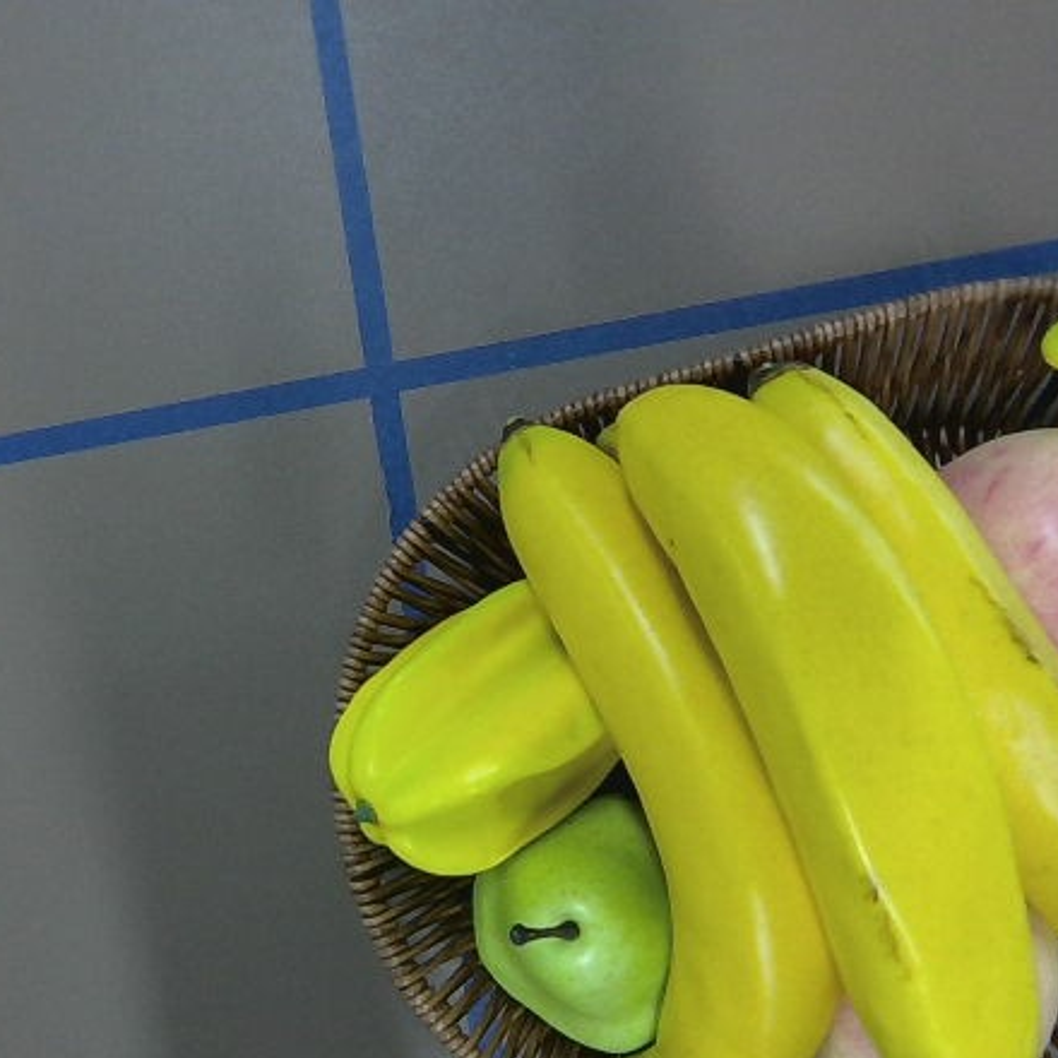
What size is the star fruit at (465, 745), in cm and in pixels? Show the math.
True size: about 6.9 cm
Opposite edges: (354, 811), (578, 679)
Apparent size = sqrt((578 - 354)^2 + (811 - 679)^2) = 260 px
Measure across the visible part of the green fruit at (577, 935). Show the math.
True size: about 6.3 cm
Opposite edges: (544, 835), (617, 1054)
Apparent size = sqrt((617 - 544)^2 + (1054 - 835)^2) = 231 px
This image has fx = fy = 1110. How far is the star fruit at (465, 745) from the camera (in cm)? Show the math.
Depth = focal length * true size / apparent size = 1110 * 6.9 / 260 = 29.5 cm
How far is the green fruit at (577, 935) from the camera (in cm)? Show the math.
Depth = focal length * true size / apparent size = 1110 * 6.3 / 231 = 30.3 cm
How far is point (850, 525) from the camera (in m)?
0.24
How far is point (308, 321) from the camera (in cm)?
37.9
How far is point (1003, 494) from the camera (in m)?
0.29
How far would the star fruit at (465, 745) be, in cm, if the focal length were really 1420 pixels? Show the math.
Depth = focal length * true size / apparent size = 1420 * 6.9 / 260 = 37.7 cm
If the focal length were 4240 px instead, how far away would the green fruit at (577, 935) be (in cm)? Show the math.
Depth = focal length * true size / apparent size = 4240 * 6.3 / 231 = 115.6 cm
